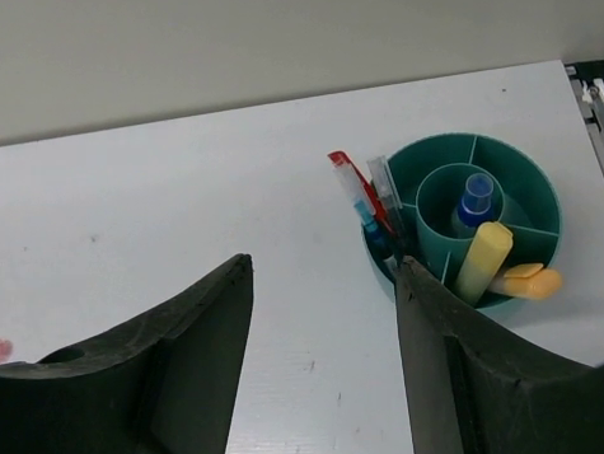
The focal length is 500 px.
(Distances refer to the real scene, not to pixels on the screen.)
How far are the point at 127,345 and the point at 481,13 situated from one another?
1.553 feet

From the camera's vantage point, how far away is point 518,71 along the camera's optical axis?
0.52 m

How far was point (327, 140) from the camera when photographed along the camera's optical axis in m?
0.54

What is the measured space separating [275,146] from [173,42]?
14.6cm

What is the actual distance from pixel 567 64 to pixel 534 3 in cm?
10.9

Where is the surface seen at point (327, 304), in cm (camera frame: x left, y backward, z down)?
(-2.4, -46.3, 7.1)

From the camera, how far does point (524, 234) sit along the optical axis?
0.35 meters

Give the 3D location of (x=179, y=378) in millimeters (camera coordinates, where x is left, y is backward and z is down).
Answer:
(21, -89, 26)

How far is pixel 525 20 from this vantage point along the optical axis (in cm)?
46.0

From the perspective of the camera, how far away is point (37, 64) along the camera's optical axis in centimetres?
51.4

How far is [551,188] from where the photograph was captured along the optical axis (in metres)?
0.36

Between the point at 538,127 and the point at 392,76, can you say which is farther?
the point at 392,76

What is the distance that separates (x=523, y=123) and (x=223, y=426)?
0.47 m

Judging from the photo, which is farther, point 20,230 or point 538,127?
point 20,230

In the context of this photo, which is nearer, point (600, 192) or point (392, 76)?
point (600, 192)

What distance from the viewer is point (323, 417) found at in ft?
1.39

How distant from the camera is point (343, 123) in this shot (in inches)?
21.26
